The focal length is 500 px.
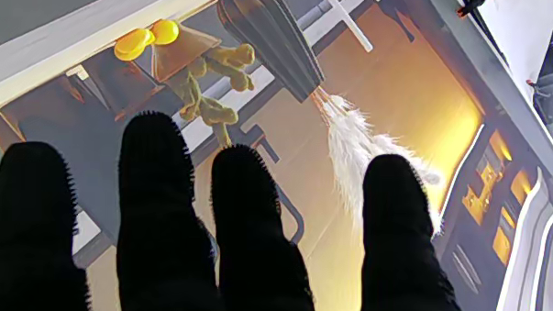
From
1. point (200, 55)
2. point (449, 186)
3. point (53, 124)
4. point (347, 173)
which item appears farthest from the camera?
point (449, 186)

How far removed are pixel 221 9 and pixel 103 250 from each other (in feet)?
1.15

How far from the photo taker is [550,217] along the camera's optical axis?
113.1 centimetres

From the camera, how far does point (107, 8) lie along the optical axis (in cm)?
56.3

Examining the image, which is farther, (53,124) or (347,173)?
(347,173)

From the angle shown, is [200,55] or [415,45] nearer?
[200,55]

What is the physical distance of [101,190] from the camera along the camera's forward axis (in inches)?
19.55

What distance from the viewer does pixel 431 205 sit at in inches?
33.26

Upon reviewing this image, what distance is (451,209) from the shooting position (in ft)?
2.88

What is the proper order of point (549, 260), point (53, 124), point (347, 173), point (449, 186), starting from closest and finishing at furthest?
1. point (53, 124)
2. point (347, 173)
3. point (449, 186)
4. point (549, 260)

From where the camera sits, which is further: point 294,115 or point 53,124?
point 294,115

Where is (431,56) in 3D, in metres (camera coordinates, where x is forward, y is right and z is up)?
(0.985, 0.308, 0.198)

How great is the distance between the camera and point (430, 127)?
90.9cm

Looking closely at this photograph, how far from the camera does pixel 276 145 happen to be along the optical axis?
2.156ft

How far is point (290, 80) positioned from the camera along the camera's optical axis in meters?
0.71

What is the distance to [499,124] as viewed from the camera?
3.576 ft

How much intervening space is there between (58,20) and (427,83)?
2.198 ft

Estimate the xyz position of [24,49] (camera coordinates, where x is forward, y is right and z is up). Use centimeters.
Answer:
(49.2, -25.3, 10.6)

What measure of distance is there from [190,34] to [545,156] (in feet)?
3.13

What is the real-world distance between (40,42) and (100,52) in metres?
0.06

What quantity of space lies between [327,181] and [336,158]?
0.139 feet

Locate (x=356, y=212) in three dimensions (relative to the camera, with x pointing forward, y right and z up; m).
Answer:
(0.719, 0.113, -0.078)

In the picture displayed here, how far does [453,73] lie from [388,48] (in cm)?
20.8
